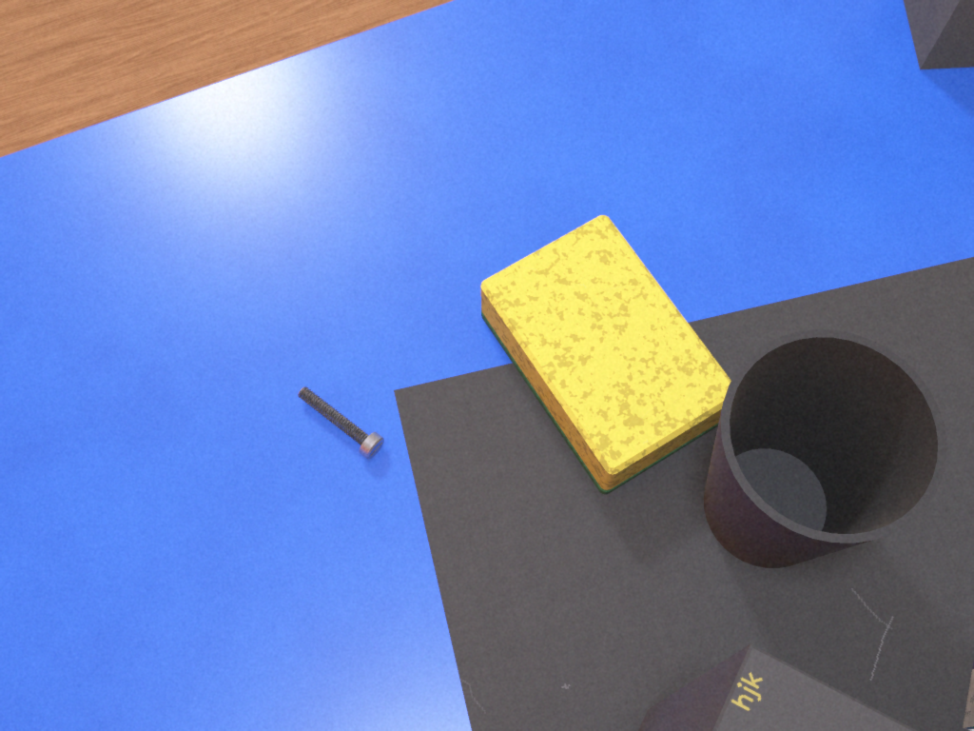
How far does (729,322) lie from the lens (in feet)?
1.645

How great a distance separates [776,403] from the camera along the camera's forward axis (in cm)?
43.6

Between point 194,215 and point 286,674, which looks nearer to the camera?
point 286,674

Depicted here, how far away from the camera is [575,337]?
1.517 feet

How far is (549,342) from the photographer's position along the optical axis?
46.2 cm

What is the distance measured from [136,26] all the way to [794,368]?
1433mm

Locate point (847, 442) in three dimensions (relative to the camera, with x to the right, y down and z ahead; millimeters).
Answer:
(141, 30, 439)

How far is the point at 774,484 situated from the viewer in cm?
46.9

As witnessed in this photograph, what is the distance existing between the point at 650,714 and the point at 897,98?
12.67 inches

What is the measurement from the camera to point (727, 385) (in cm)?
45.5

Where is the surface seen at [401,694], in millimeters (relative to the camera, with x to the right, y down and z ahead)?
(-34, 130, 443)

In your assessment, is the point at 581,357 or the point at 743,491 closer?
the point at 743,491

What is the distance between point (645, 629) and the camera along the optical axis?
451mm

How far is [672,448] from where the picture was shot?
1.527 ft

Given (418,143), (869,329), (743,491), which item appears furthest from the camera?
(418,143)

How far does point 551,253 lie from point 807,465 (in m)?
0.141

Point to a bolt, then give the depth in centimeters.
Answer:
[343, 424], 47.7 centimeters

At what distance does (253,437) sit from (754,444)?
21.4cm
